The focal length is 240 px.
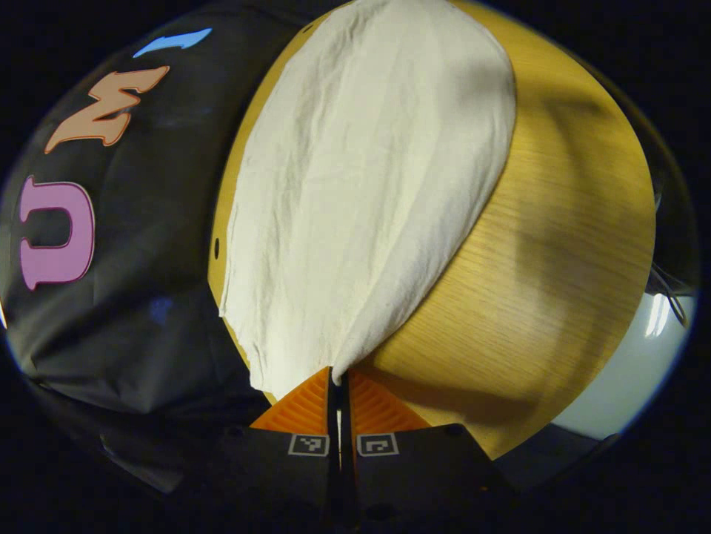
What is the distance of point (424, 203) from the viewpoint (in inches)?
4.14

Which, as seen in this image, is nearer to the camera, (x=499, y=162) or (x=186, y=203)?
(x=499, y=162)

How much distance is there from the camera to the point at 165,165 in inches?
13.87

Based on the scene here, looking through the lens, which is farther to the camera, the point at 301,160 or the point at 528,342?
the point at 301,160

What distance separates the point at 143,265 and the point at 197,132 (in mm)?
378

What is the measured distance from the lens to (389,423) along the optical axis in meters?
0.075

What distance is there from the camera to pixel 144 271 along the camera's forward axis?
0.393m

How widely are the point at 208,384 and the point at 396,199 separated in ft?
2.272

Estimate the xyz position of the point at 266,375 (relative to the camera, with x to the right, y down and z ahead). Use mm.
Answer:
(-101, 142, 232)

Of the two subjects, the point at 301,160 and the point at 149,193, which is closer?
the point at 301,160

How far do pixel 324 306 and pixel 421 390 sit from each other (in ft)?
0.300

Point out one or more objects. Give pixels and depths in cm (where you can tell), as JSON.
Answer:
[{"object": "wooden table", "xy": [550, 259]}, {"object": "trousers", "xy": [358, 193], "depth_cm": 14.2}]

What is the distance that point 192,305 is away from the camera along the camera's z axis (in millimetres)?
500

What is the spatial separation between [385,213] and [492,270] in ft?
0.218

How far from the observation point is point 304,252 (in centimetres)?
18.0

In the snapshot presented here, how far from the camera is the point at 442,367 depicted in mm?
102

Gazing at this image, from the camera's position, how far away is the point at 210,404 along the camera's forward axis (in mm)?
470

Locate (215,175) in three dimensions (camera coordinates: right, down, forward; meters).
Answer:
(-0.334, -0.255, 0.460)
